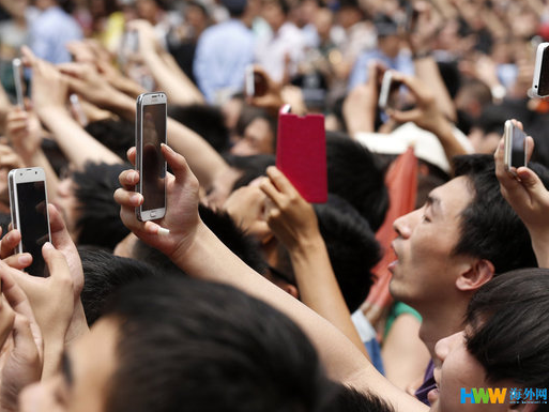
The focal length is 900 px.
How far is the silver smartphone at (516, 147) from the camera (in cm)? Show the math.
Opposite edges: (511, 120), (512, 168)
Actual size parallel to the image plane ~ 11.4 cm
Size in pixels = sqrt((512 - 511)**2 + (168 - 120)**2) = 48 px
Distance = focal length * actual size / size in pixels = 900 * 11.4 / 48 = 213.8 cm
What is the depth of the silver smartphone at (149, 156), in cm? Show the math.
Opposite edges: (151, 92), (150, 220)
Actual size parallel to the image plane ~ 26.9 cm
Size in pixels = sqrt((151 - 150)**2 + (220 - 92)**2) = 128 px
Distance = focal length * actual size / size in pixels = 900 * 26.9 / 128 = 189.1 cm
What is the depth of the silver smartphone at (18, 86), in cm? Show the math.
Opposite edges: (16, 58), (21, 108)
Actual size parallel to the image plane ~ 21.7 cm
Size in pixels = sqrt((21 - 16)**2 + (108 - 58)**2) = 50 px
Distance = focal length * actual size / size in pixels = 900 * 21.7 / 50 = 390.6 cm
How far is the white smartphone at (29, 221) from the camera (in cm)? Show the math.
Opposite edges: (25, 168), (34, 275)
Actual size parallel to the image plane ~ 20.9 cm
Size in pixels = sqrt((34 - 25)**2 + (275 - 168)**2) = 107 px
Distance = focal length * actual size / size in pixels = 900 * 20.9 / 107 = 175.8 cm
